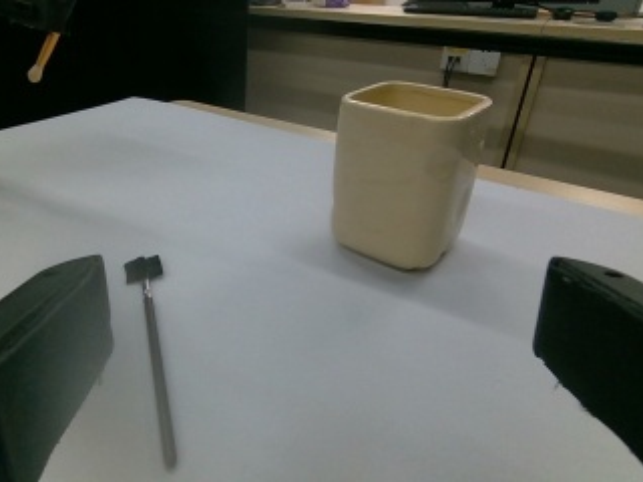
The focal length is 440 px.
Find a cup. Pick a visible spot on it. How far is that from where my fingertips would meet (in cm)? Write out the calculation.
Where the fingertips would meet: pixel (316, 273), depth ≈ 11.2 cm
Cup: pixel (408, 125), depth ≈ 25.3 cm
Ahead = object depth - fingertip depth = 25.3 - 11.2 = 14.1 cm
Right of the fingertips ≈ 6.5 cm
Down from the fingertips ≈ -7.5 cm
Distance = sqrt(ahead^2 + right^2 + down^2) = sqrt(14.1^2 + 6.5^2 + (-7.5)^2) = 17.2 cm
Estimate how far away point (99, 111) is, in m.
0.642
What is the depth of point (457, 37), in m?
1.036
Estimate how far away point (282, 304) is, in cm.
27.4
